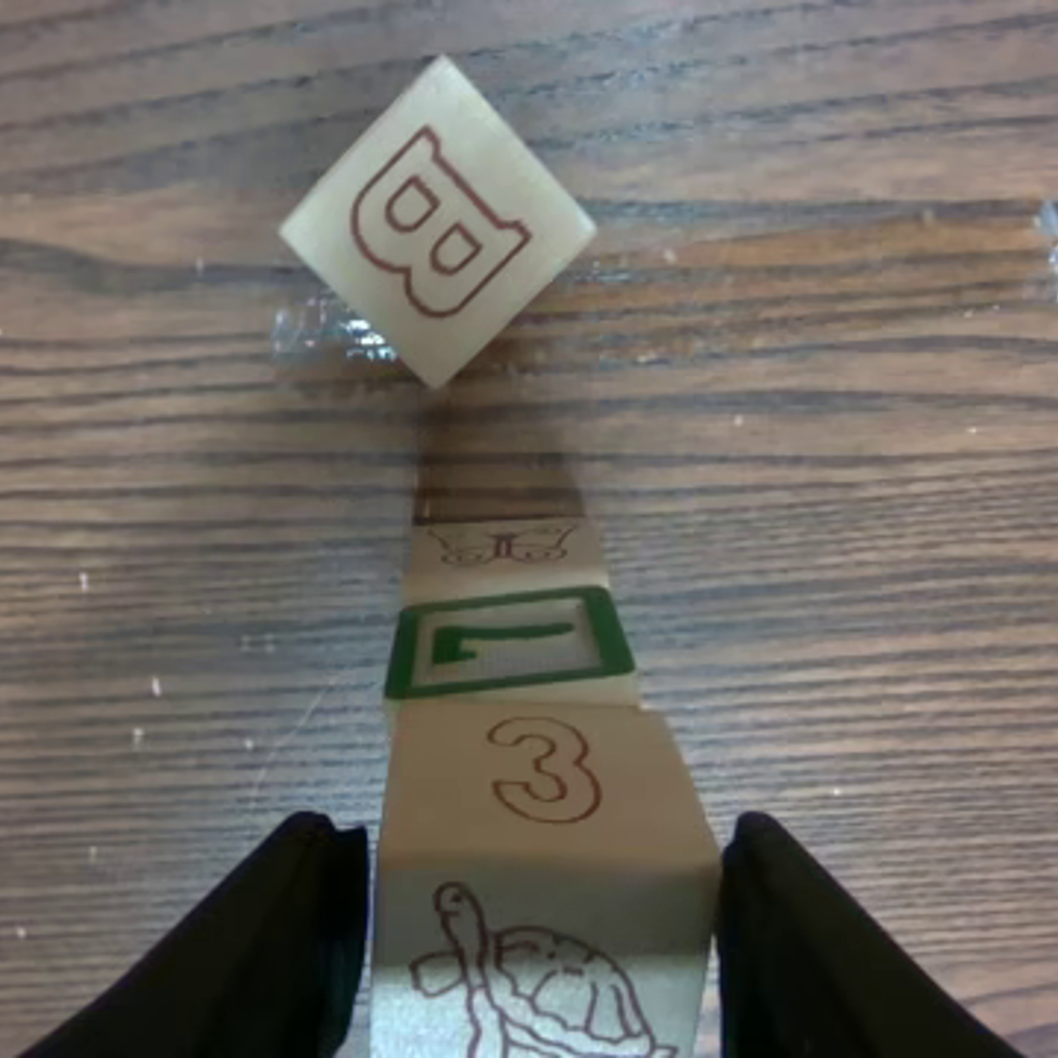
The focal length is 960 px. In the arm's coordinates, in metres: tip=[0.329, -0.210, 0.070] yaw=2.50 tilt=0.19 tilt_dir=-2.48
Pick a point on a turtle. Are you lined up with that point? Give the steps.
Turtle: pixel (553, 1009)
Where the gripper would land: (499, 868)
Error right in the picture ≈ 0.004 m
Error up in the picture ≈ -0.006 m
Picture right, in the arm's axes = (cos(yaw), sin(yaw)) = (cos(2.50), sin(2.50)) = (-0.801, 0.598)
Picture up, in the arm's axes = (-sin(yaw), cos(yaw)) = (-0.598, -0.801)
Move = error right * picture right + error up * picture up = 0.004 * (-0.801, 0.598) + (-0.006) * (-0.598, -0.801) = (0.000, 0.007) m
New position = tip + move = (0.329, -0.210) + (0.000, 0.007) = (0.329, -0.203) m
Length of the move = sqrt(0.000^2 + 0.007^2) = 0.007 m
Lined up (within 0.02 m)? 0.007 < 0.02, so yes
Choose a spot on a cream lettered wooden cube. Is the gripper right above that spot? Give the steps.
Cream lettered wooden cube: pixel (436, 224)
Where the gripper would land: (499, 868)
Error right in the picture ≈ -0.006 m
Error up in the picture ≈ 0.063 m
Picture right, in the arm's axes = (cos(yaw), sin(yaw)) = (cos(2.50), sin(2.50)) = (-0.801, 0.598)
Picture up, in the arm's axes = (-sin(yaw), cos(yaw)) = (-0.598, -0.801)
Move = error right * picture right + error up * picture up = -0.006 * (-0.801, 0.598) + 0.063 * (-0.598, -0.801) = (-0.033, -0.054) m
New position = tip + move = (0.329, -0.210) + (-0.033, -0.054) = (0.296, -0.264) m
Length of the move = sqrt((-0.033)^2 + (-0.054)^2) = 0.063 m
Lined up (within 0.02 m)? 0.063 >= 0.02, so no
